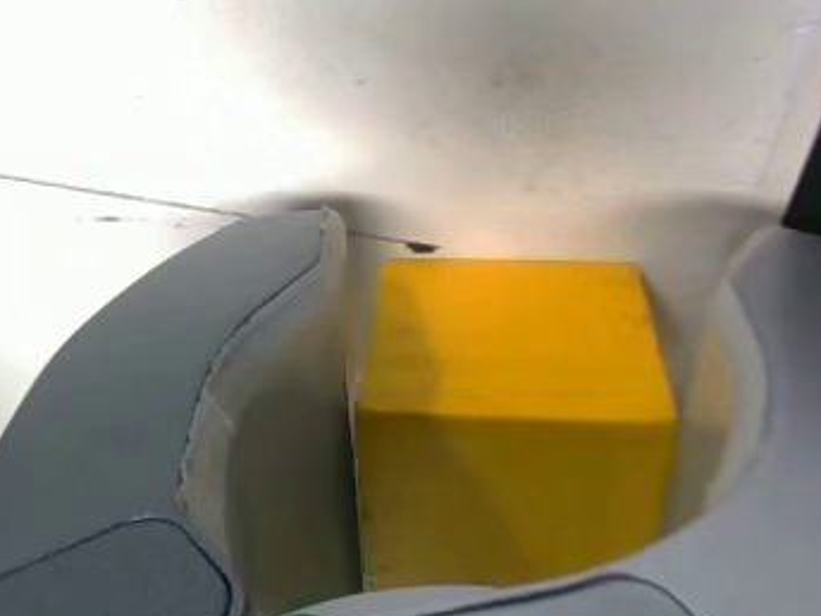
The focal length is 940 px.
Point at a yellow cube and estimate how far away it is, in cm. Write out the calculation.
Location: (516, 402)
Opposite edges: (359, 423), (674, 423)
Apparent size = 674 - 359 = 315 px
True size ≈ 3.9 cm
Depth = focal length · true size / apparent size = 940 · 3.9 / 315 = 11.6 cm
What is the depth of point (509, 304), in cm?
13.7
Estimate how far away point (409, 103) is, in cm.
13.7
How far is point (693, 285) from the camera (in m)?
0.147
